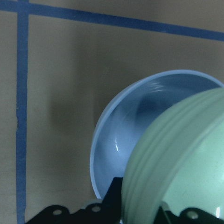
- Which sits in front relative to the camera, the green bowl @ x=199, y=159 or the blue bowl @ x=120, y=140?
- the green bowl
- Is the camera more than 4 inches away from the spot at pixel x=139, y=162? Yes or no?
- yes
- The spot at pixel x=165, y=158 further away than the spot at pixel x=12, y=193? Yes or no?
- no
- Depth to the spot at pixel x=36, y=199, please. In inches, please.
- 9.4 inches
